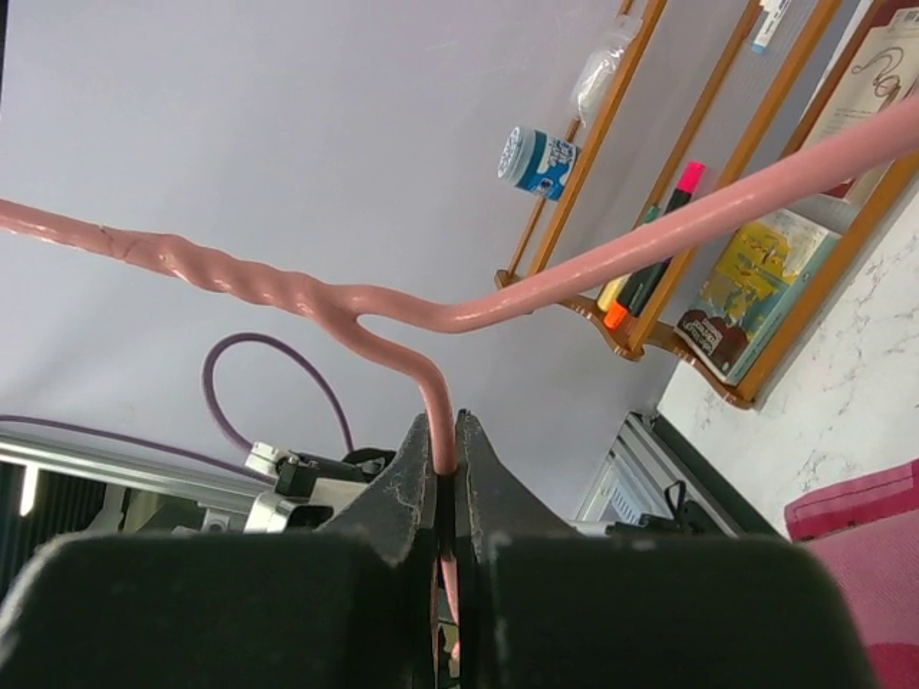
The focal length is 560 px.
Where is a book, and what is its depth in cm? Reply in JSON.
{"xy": [770, 259], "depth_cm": 64.0}
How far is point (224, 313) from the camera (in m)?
0.780
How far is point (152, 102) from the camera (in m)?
0.672
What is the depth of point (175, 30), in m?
0.648
